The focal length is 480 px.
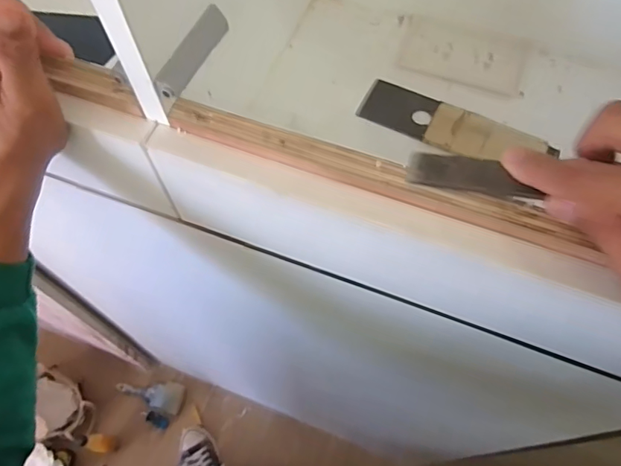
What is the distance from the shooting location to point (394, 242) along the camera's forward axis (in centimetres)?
32.2

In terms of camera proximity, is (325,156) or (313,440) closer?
(325,156)

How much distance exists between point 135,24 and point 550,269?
27.8 centimetres

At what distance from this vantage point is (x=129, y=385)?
4.793 ft

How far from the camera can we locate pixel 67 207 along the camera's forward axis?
99.1 centimetres

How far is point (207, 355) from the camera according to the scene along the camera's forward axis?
128.1cm

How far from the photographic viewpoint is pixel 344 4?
0.511 m

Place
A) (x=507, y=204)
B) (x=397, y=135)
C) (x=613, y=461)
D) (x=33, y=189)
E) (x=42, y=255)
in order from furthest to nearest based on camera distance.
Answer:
(x=42, y=255) → (x=613, y=461) → (x=397, y=135) → (x=33, y=189) → (x=507, y=204)

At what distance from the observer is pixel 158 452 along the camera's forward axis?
4.557 ft

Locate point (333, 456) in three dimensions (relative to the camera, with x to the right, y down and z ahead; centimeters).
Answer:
(6.7, 64.4, 136.8)

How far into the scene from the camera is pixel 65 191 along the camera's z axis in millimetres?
967

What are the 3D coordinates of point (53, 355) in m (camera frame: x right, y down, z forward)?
(-0.771, 0.368, 1.429)

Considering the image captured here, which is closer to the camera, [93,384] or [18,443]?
[18,443]

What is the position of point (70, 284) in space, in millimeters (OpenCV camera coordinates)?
(-561, 121, 1111)

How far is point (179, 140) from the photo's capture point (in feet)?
1.067

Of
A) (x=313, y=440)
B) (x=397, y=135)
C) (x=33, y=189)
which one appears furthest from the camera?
(x=313, y=440)

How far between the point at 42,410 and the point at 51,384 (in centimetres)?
7.4

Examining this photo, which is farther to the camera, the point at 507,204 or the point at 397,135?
the point at 397,135

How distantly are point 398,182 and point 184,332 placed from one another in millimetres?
1077

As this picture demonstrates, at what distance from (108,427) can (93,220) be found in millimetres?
724

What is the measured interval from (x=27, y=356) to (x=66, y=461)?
1.208 meters

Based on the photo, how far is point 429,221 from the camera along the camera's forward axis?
0.300 metres

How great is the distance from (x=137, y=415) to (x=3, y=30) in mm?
1405
